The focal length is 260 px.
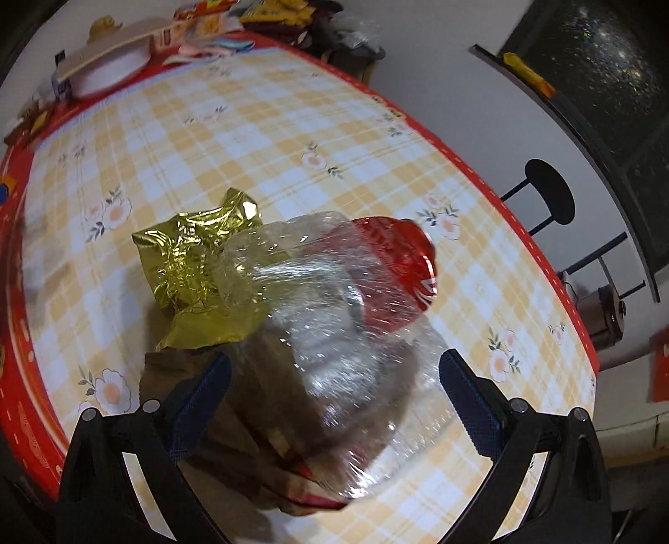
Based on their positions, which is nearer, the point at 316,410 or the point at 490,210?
the point at 316,410

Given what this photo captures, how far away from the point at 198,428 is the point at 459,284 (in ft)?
0.88

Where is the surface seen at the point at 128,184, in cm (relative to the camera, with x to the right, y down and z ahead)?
(-22.6, -10.3, 20.3)

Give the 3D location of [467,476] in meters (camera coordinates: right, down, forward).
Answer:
(0.135, 0.198, 0.171)

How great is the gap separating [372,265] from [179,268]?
0.466 feet

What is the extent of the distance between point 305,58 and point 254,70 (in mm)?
154

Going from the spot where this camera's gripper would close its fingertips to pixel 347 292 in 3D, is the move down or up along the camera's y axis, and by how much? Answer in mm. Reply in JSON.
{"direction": "up", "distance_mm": 29}

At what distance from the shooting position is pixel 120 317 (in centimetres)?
15.7

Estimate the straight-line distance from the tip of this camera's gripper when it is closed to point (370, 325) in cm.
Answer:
2.2

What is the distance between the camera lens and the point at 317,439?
0.11 metres

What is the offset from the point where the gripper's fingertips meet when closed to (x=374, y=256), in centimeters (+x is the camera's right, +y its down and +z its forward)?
(2.6, -5.1, 3.5)

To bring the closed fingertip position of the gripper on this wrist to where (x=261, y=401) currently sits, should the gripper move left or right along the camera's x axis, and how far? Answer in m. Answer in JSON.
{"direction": "left", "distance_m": 0.040}

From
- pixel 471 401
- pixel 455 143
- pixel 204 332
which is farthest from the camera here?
pixel 455 143

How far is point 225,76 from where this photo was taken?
327 millimetres

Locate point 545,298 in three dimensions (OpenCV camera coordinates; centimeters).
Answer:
(33.5, 3.2, 30.1)

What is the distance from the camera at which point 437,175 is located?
33.1 cm

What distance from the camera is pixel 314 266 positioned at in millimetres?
149

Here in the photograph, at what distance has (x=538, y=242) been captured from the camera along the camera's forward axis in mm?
1008

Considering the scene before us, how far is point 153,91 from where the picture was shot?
0.28m

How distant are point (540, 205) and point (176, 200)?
1352mm

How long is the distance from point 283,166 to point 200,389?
24.5 cm

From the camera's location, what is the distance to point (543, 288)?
0.31m

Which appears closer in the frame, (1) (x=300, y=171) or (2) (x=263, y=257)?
(2) (x=263, y=257)

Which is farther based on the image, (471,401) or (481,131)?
(481,131)

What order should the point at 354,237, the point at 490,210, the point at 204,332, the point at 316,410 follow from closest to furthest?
the point at 316,410, the point at 204,332, the point at 354,237, the point at 490,210

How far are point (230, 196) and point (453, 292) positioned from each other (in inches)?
9.56

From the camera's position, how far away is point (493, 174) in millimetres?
955
